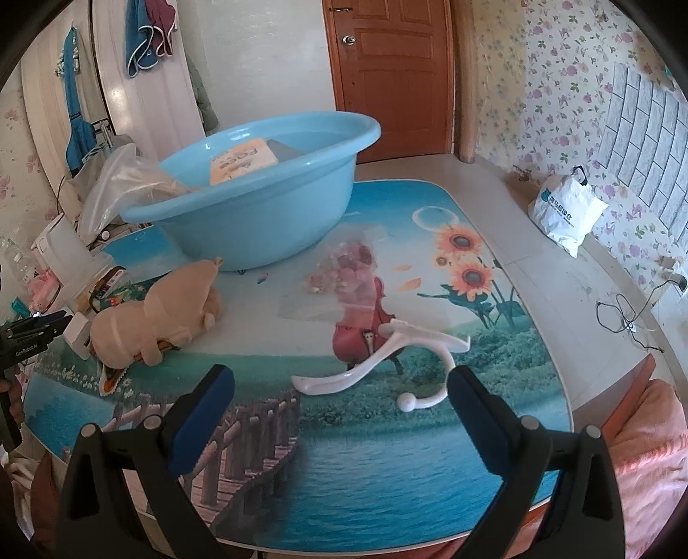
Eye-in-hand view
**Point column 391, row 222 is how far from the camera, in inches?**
About 9.8 inches from the camera.

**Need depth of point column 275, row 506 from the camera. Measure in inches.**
Looks like 3.8 inches.

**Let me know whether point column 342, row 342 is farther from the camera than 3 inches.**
yes

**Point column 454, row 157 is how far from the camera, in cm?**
It's roughly 168.9 centimeters from the lens.

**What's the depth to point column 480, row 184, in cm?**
Depth: 138.7 centimeters.

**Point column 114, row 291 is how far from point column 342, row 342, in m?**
I get 0.213 meters.

